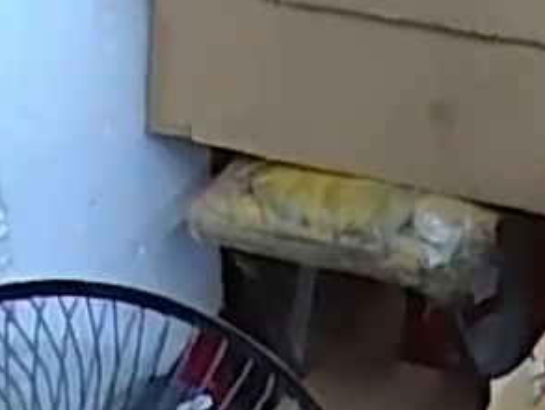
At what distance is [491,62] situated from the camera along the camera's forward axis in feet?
4.115

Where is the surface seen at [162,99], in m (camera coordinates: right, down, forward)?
(-0.119, -0.116, 1.459)

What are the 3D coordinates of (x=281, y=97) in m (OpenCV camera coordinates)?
(0.010, -0.111, 1.363)

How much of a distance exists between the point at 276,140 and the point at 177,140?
0.443ft

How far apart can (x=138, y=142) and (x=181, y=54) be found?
10.4cm

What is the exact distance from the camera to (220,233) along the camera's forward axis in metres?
1.386

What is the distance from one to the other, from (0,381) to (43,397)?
17mm

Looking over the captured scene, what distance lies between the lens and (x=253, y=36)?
1.339 meters

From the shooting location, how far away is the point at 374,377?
5.756ft

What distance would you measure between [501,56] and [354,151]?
0.186 m

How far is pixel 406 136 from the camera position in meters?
1.291

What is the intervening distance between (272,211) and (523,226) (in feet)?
0.834

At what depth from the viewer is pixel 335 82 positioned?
4.326 ft

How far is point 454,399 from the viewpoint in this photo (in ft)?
5.510

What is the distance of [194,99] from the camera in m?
1.430

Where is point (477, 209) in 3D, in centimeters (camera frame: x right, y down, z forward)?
(20.3, 0.5, 129.2)

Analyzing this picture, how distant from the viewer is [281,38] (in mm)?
1324

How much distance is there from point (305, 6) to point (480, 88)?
18.9cm
